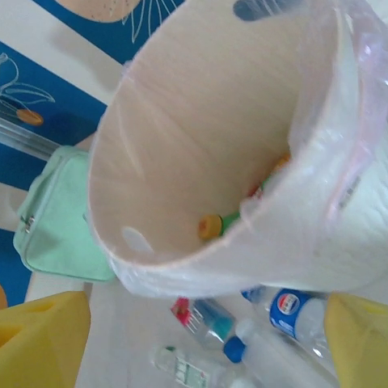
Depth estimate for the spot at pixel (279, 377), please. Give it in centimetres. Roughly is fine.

37cm.

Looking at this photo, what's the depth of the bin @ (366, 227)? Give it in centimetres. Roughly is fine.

25cm.

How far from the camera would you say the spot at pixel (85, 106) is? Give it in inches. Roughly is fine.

28in.

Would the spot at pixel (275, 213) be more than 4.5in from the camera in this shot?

Yes.

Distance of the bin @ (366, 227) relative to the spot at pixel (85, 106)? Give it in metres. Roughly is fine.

0.63m.

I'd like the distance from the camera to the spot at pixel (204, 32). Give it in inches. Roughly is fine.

13in.

